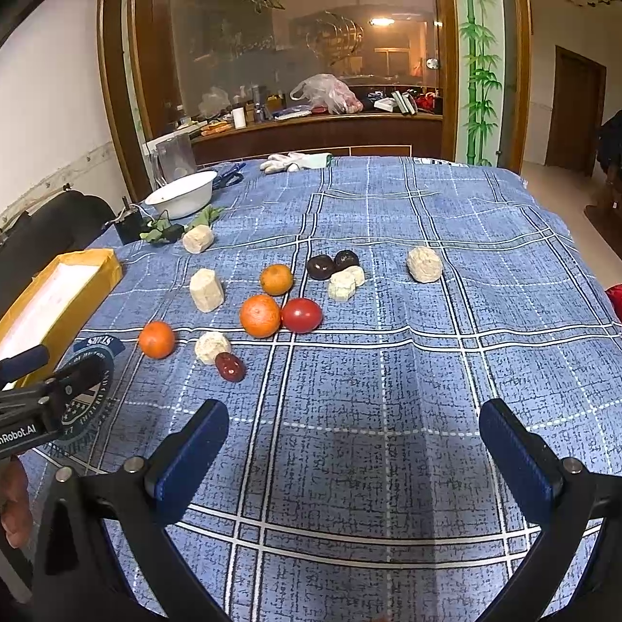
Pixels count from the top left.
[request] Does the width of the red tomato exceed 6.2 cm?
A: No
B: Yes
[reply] A
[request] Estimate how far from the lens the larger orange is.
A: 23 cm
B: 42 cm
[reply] A
